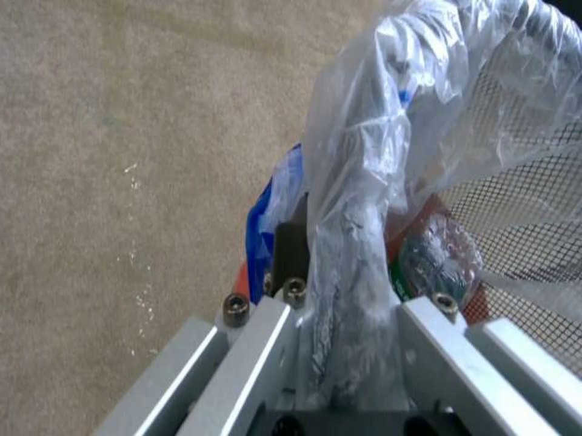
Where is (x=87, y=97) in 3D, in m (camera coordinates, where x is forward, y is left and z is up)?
(0.487, 0.336, 0.150)

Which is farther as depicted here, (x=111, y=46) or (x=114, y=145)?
(x=111, y=46)

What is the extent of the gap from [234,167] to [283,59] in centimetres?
32.2

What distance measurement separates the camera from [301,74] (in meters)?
0.771

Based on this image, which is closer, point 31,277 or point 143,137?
point 31,277

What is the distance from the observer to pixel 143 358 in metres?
0.388

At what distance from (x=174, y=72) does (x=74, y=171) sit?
0.788ft

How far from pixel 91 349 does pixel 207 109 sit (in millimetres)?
367

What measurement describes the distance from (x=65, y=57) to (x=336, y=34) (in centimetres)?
70.8

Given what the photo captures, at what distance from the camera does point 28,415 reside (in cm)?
32.5

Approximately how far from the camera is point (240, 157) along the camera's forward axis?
1.884 ft

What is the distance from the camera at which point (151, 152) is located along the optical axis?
497 mm

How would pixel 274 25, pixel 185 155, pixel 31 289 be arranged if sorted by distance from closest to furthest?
1. pixel 31 289
2. pixel 185 155
3. pixel 274 25

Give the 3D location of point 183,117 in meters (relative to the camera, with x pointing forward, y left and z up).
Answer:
(0.552, 0.198, 0.140)

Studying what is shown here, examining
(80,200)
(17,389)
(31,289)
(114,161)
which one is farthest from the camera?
(114,161)

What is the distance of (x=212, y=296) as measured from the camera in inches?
17.86

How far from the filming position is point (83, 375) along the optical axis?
1.166 feet

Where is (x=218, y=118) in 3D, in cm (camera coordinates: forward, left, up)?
(58.6, 14.2, 14.7)

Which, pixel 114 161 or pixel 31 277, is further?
pixel 114 161

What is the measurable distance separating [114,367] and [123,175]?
217mm

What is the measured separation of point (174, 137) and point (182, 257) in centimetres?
17.3

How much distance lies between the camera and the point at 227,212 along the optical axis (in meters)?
0.516

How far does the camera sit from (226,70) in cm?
65.2
